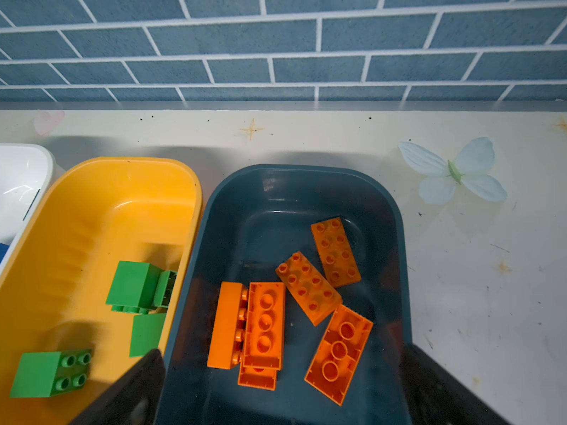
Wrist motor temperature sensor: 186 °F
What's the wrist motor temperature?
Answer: 186 °F
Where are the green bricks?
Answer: The green bricks are in the yellow tray.
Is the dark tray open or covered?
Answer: Open, with no lid.
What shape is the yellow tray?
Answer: It is a rectangle with rounded corners.
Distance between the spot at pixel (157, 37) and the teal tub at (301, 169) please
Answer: 26.9 centimetres
